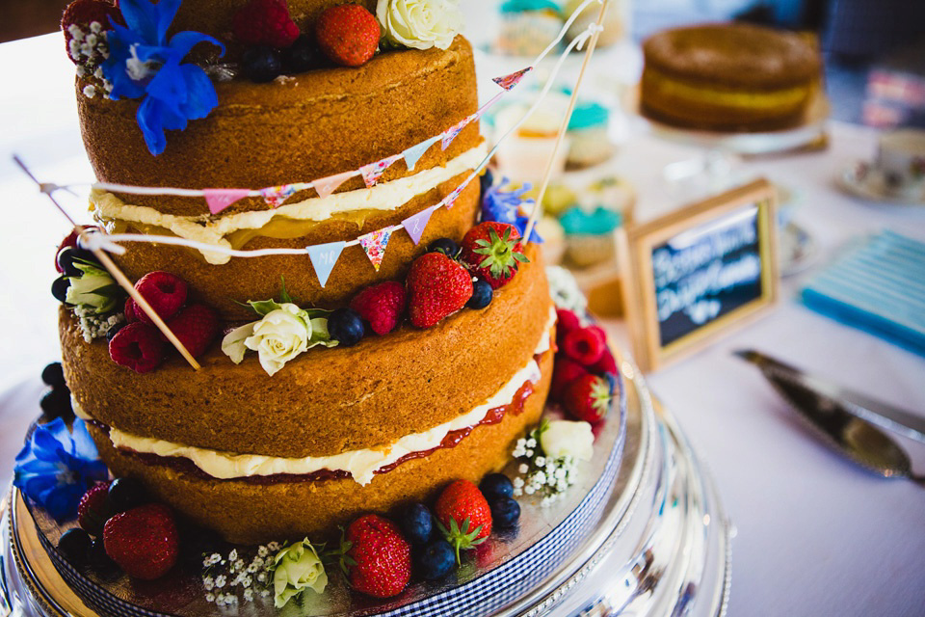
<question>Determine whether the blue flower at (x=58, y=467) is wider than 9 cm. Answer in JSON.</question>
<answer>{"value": false}</answer>
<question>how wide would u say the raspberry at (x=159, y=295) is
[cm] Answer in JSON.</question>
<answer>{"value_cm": 2.3}</answer>
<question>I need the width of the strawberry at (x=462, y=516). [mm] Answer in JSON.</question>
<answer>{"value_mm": 27}</answer>
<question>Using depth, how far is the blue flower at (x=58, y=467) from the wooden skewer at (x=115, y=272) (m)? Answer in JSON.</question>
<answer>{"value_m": 0.158}</answer>
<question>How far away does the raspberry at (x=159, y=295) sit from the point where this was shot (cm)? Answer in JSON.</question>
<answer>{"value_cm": 38.4}</answer>
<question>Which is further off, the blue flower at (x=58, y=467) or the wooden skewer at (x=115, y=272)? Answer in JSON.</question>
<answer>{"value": "blue flower"}</answer>
